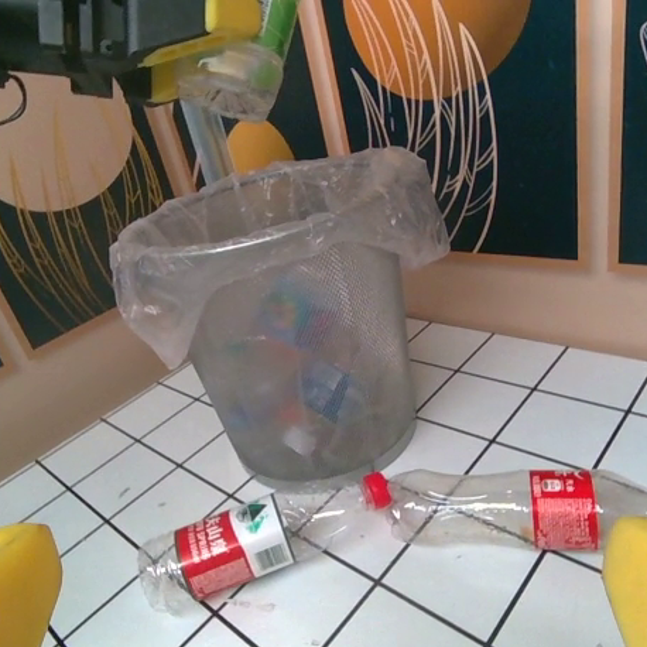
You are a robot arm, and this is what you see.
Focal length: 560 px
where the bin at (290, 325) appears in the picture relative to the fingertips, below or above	above
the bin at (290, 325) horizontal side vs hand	left
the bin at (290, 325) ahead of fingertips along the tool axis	0.36 metres
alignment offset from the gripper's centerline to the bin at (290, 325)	0.03 metres left and 0.12 metres down
